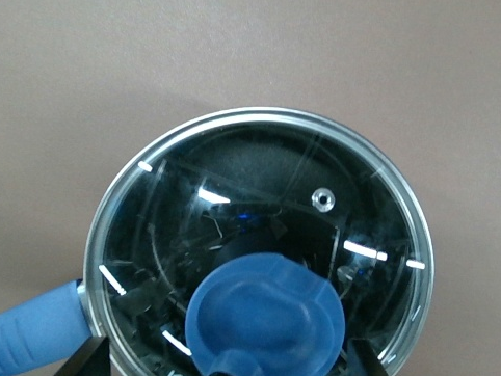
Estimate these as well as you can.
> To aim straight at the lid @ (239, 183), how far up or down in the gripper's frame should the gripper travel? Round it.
Moving 6 cm up aligns it.
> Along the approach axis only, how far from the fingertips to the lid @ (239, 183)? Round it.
4 cm forward.
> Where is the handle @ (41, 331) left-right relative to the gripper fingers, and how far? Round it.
Just about 10 cm left.
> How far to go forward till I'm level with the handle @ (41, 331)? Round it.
Looks like 4 cm.
